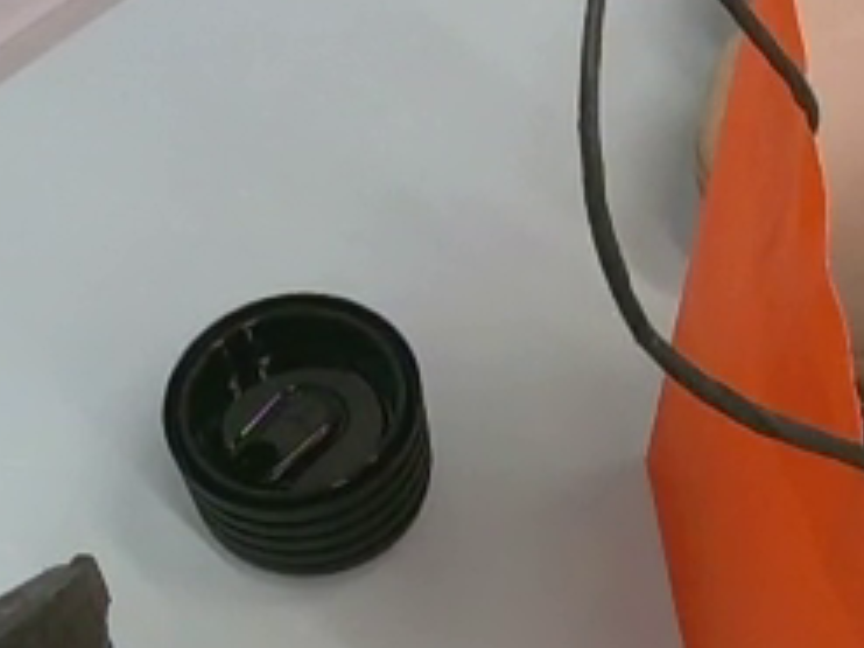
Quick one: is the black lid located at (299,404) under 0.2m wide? yep
